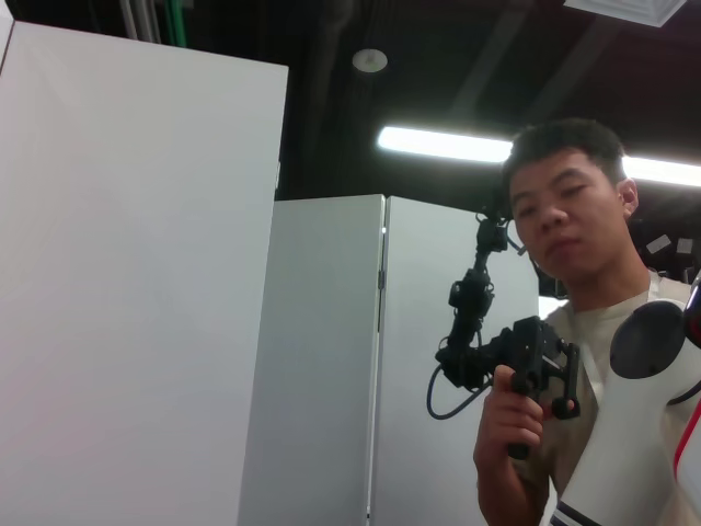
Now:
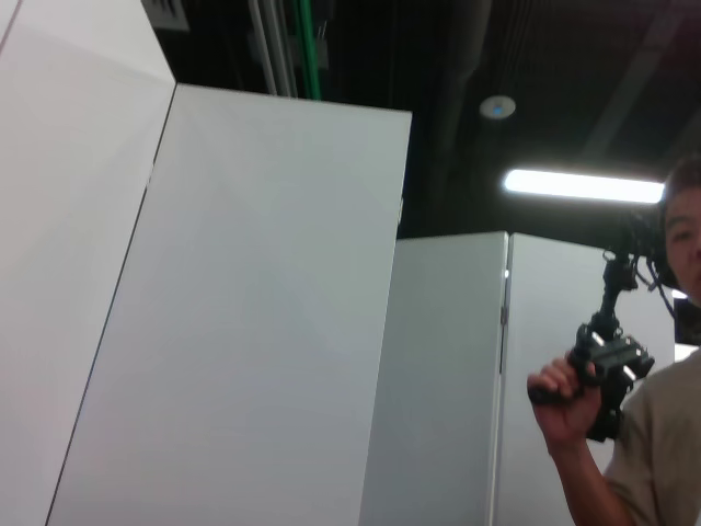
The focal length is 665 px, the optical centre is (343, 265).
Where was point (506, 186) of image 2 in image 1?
[380, 144]
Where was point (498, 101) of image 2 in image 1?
[371, 54]
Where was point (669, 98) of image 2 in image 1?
[531, 59]
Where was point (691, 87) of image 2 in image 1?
[552, 49]
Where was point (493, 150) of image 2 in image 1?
[366, 106]
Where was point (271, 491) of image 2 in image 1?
[138, 482]
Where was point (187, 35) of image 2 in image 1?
out of view
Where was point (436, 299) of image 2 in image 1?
[314, 262]
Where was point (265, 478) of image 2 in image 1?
[132, 469]
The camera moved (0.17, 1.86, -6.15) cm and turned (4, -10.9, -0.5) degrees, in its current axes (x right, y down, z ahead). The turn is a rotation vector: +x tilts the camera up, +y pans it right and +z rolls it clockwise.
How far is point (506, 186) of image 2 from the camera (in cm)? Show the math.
Same point in image 1: (380, 144)
Lens distortion: small
With the camera's turn undone = (380, 144) rotated by (-4, 10.9, 0.5) degrees = (510, 190)
Shift in x = 510 − 506 = 4 px, too small to triangulate
Depth ≈ 374.3 cm
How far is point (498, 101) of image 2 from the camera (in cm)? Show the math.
Same point in image 1: (371, 54)
Lens distortion: small
With the camera's turn undone = (371, 54) rotated by (-4, 10.9, 0.5) degrees = (500, 100)
Shift in x = 500 − 498 = 2 px, too small to triangulate
Depth ≈ 379.8 cm
